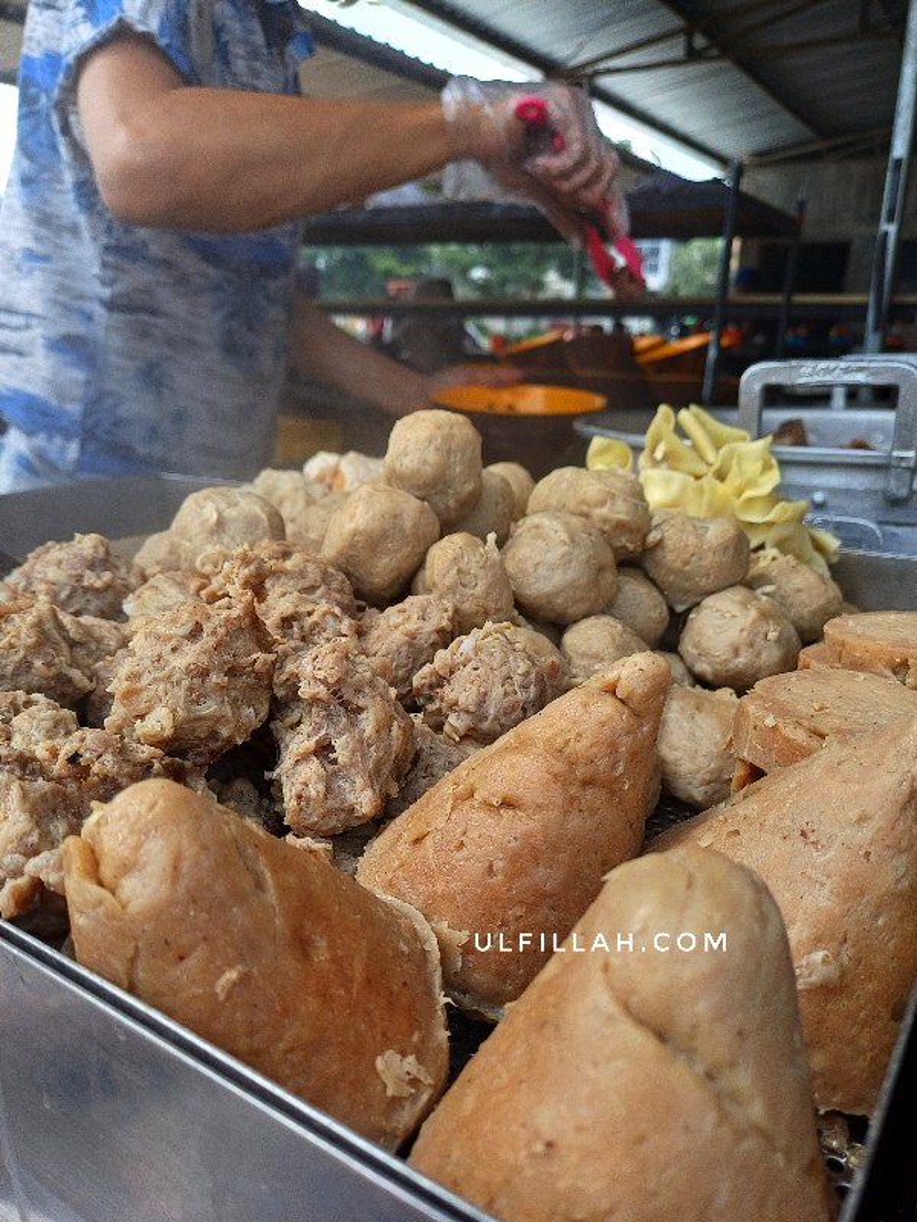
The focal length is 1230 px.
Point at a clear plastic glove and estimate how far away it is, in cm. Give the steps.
Location: (528, 162)
Opposite edges: (442, 103), (625, 208)
Size in pixels = sqrt((625 - 442)^2 + (208 - 103)^2) = 211 px
True size ≈ 12.8 cm
Depth = focal length * true size / size in pixels = 1230 * 12.8 / 211 = 74.6 cm
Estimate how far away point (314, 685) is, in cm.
37.9
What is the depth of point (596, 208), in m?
0.773
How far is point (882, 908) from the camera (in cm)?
32.6
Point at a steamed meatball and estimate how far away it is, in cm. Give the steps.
Location: (194, 680)
Opposite edges: (124, 735), (262, 625)
Size in pixels = sqrt((262 - 124)^2 + (735 - 625)^2) = 176 px
True size ≈ 5.3 cm
Depth = focal length * true size / size in pixels = 1230 * 5.3 / 176 = 37.0 cm
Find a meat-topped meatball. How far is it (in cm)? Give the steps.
Location: (338, 740)
Opposite edges: (333, 833), (341, 637)
Size in pixels = sqrt((341 - 333)^2 + (833 - 637)^2) = 196 px
True size ≈ 6.0 cm
Depth = focal length * true size / size in pixels = 1230 * 6.0 / 196 = 37.7 cm
